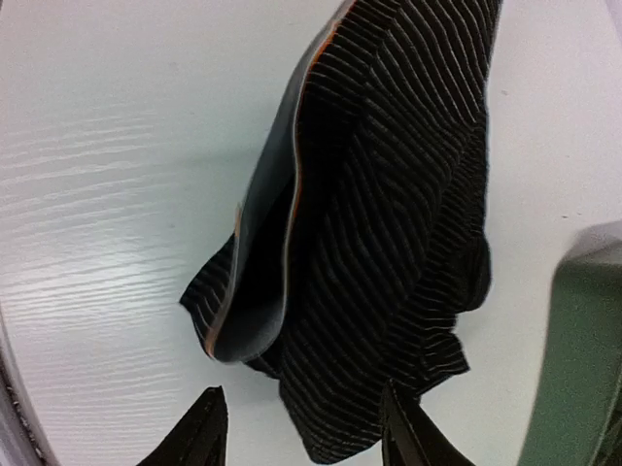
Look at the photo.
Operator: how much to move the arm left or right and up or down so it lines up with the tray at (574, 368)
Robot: Right by 21.8cm / down by 9.3cm
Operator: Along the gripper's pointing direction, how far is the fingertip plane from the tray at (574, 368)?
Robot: 6.0cm
